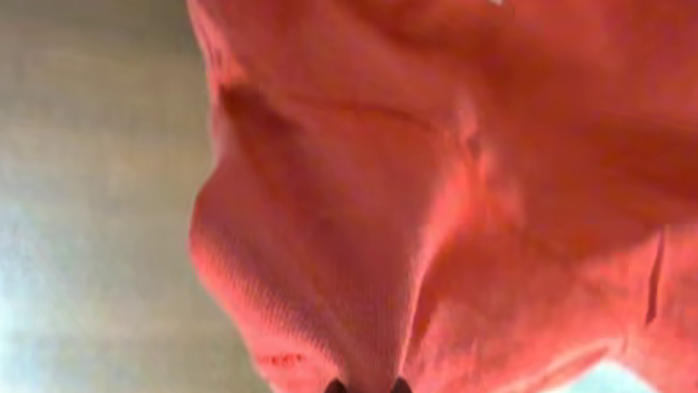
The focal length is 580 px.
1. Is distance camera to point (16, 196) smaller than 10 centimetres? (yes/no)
no
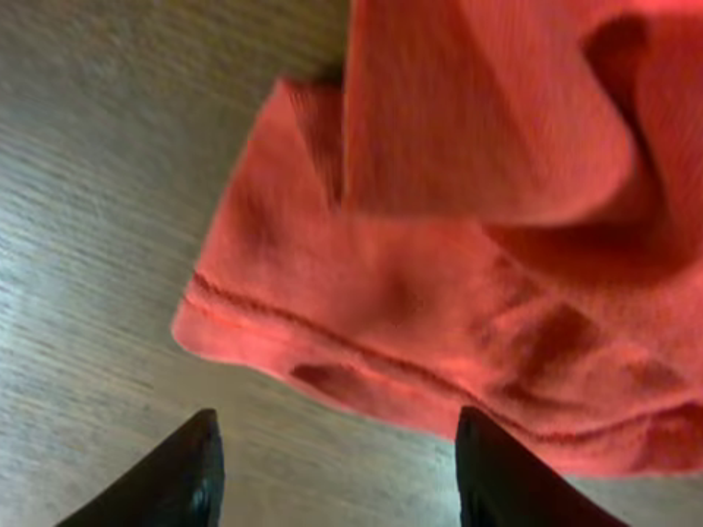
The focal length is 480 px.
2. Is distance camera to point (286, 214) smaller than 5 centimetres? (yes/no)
no
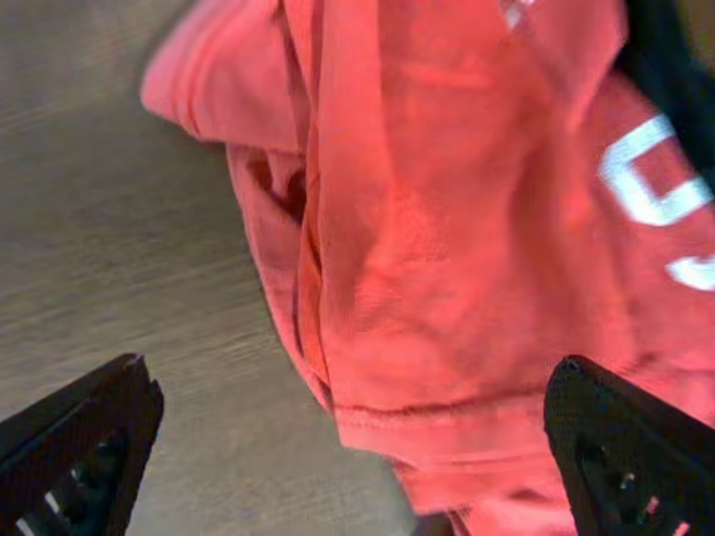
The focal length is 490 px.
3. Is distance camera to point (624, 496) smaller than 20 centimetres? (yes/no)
yes
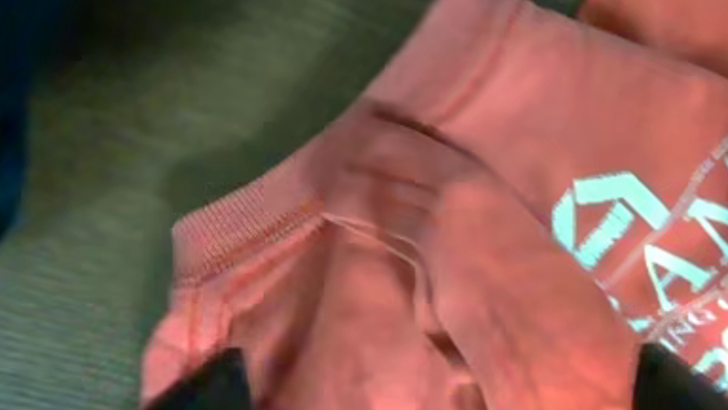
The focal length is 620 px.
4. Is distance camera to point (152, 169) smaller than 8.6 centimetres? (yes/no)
no
